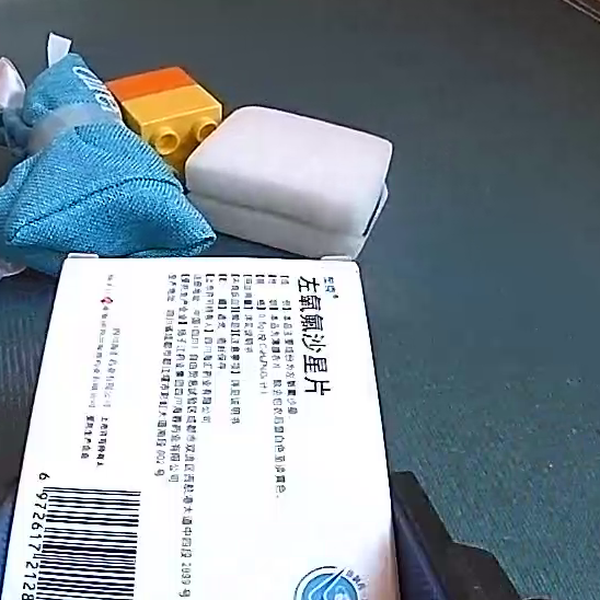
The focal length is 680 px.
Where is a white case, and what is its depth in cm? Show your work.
Pixel: (291, 183)
Opposite edges: (190, 155), (382, 207)
Size in pixels = √((382 - 190)² + (207 - 155)²) = 199 px
True size ≈ 6.4 cm
Depth = focal length · true size / size in pixels = 680 · 6.4 / 199 = 21.9 cm
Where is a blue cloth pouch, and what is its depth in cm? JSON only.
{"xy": [83, 188], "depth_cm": 19.0}
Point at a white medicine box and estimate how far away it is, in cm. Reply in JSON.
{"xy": [204, 484], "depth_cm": 11.0}
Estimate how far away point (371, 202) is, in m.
0.21
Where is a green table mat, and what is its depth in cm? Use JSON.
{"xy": [532, 199], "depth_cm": 24.6}
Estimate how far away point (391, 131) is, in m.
0.28
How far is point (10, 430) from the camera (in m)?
0.17
